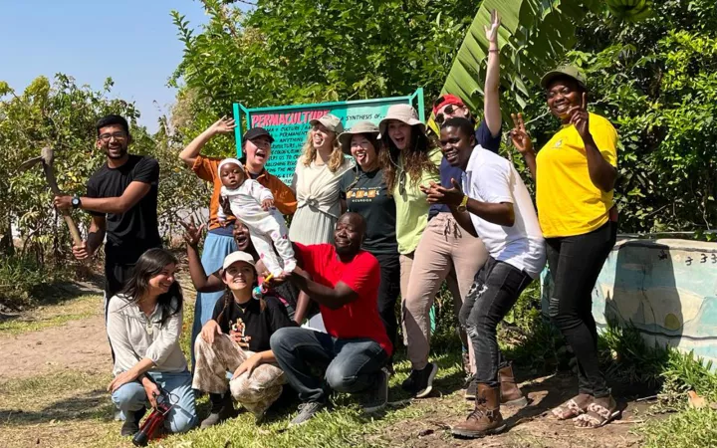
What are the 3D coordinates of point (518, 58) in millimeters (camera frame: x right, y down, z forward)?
(994, -1031, 4777)

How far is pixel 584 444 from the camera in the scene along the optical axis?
381 centimetres

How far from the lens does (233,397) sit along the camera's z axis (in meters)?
4.99

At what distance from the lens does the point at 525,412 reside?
443 centimetres

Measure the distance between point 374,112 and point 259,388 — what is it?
2497 millimetres

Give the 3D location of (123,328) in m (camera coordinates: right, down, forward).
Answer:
(-1.54, 0.69, 5.06)

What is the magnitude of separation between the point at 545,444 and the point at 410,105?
2.97 m

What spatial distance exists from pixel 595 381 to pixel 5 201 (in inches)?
417

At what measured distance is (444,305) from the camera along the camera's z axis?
6562mm

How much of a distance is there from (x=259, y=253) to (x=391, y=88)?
273 cm

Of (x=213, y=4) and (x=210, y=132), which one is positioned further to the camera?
(x=213, y=4)

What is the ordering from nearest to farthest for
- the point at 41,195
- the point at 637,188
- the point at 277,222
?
the point at 277,222
the point at 637,188
the point at 41,195

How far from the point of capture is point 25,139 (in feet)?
42.7

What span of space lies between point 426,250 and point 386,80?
249cm

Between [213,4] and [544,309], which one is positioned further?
[213,4]

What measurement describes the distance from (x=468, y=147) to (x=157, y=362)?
246cm

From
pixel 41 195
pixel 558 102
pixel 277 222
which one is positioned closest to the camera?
pixel 558 102

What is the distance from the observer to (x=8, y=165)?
1223cm

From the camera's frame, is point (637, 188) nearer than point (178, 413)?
No

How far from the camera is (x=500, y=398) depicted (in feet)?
14.8

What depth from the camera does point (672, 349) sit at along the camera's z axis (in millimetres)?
4480

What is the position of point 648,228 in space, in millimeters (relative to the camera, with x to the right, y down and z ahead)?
(2644, 41, 6996)

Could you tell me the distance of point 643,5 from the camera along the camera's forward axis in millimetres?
4238
